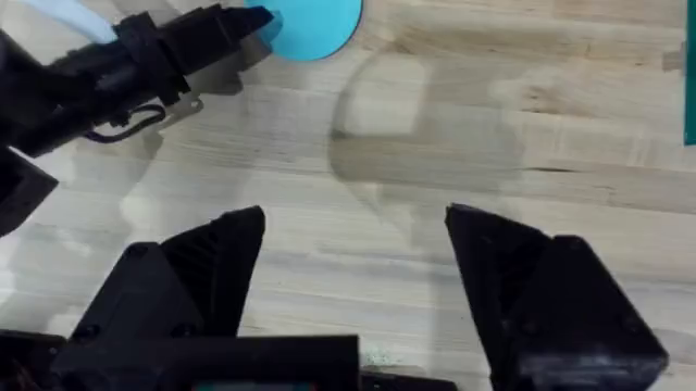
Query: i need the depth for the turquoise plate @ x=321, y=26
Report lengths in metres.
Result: Maybe 0.396 metres.
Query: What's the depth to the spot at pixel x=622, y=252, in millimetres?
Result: I'd say 440 millimetres.
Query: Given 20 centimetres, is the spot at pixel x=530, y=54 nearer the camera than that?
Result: no
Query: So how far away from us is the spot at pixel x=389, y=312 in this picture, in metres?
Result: 0.475 metres, roughly.
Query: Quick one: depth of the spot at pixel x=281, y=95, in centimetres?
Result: Approximately 41.9 centimetres.
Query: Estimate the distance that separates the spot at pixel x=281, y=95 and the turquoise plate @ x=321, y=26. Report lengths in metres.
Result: The distance is about 0.080 metres.
